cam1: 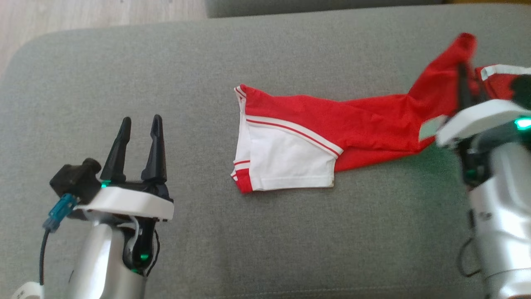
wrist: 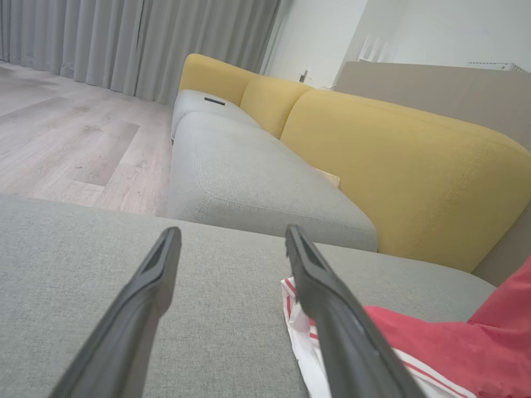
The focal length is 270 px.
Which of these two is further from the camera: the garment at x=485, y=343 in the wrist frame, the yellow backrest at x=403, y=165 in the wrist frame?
the yellow backrest
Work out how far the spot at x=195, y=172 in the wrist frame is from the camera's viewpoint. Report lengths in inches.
27.9 in
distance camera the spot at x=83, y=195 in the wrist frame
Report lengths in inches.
38.7 in
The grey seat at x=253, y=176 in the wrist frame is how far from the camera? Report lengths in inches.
28.9 in
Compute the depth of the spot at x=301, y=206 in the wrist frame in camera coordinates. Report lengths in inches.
28.0 in
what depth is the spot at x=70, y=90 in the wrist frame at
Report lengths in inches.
97.3 in
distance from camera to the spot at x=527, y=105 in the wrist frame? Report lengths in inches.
34.4 in
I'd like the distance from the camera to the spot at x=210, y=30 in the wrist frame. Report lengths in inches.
128.1 in
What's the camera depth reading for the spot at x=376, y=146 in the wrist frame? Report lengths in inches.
38.2 in
